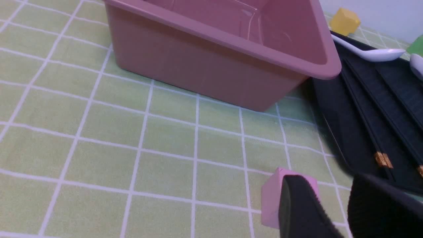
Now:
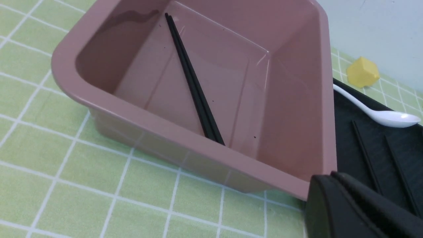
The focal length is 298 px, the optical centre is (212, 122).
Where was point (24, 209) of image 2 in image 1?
[68, 122]
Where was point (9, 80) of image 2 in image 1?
[33, 31]
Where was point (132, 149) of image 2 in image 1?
[152, 80]
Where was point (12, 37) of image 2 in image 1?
[28, 1]
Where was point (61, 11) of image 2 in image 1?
out of view
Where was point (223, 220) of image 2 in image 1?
[245, 131]
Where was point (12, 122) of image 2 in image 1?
[43, 61]
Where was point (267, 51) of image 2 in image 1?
[256, 9]
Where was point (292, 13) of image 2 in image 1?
out of view
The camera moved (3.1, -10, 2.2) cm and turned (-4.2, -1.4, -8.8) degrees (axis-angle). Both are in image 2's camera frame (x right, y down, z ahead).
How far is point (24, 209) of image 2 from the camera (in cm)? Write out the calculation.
Match in image 1: (68, 122)
Lens distortion: small
With the camera's turn undone = (68, 122) rotated by (4.2, 1.4, 8.8) degrees = (79, 79)
Disparity in y = 79 - 209 = -130 px
Pixels from centre = 79 - 122 = -43 px
Depth = (focal length * move down - pixels from centre * move ahead) / disparity = (298 * (-10) - (-43) * 2.2) / (-130) = (-2980 - (-94.6)) / (-130) = -2885.4 / (-130) = 22.2 cm
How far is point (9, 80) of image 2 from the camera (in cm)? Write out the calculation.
Match in image 1: (33, 31)
Lens distortion: small
With the camera's turn undone = (33, 31) rotated by (4.2, 1.4, 8.8) degrees = (56, -18)
Disparity in y = -18 - 80 = -98 px
Pixels from centre = -18 - 122 = -140 px
Depth = (focal length * move down - pixels from centre * move ahead) / disparity = (298 * (-10) - (-140) * 2.2) / (-98) = (-2980 - (-308)) / (-98) = -2672 / (-98) = 27.3 cm
